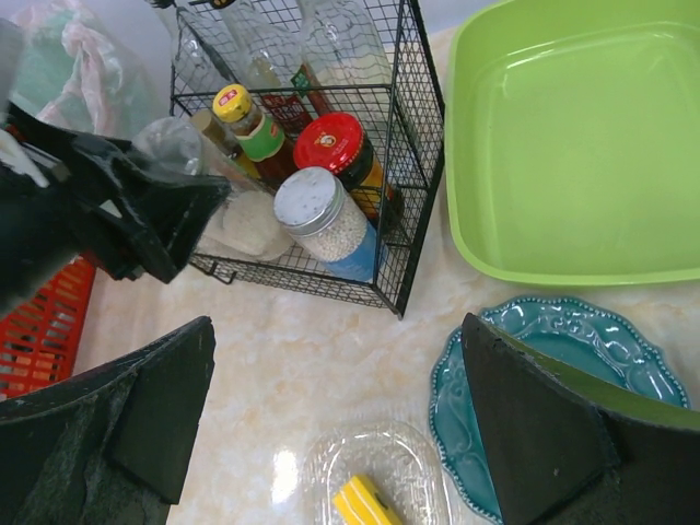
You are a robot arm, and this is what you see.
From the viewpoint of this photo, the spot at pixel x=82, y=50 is 17 inches away.
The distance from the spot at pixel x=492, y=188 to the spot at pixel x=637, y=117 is 7 inches.
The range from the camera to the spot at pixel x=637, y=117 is 18 inches.
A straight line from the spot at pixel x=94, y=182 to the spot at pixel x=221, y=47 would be 11 inches long.
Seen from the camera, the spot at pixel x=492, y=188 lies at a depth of 19 inches.
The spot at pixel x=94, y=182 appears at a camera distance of 8 inches.
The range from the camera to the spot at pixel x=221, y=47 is 16 inches.
